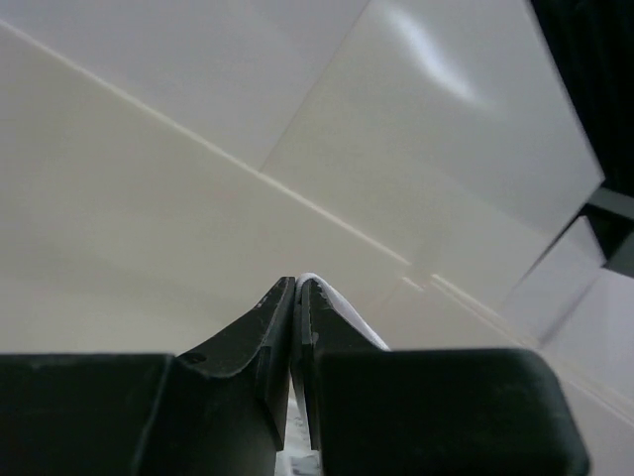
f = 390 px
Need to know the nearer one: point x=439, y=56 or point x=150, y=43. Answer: point x=150, y=43
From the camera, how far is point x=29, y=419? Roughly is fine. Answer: 30 mm
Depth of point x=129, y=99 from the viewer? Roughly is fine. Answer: 545 mm
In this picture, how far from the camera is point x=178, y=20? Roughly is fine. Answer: 535 mm
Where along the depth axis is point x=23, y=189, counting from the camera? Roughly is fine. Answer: 529 mm
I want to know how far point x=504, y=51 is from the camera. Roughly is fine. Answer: 853 mm
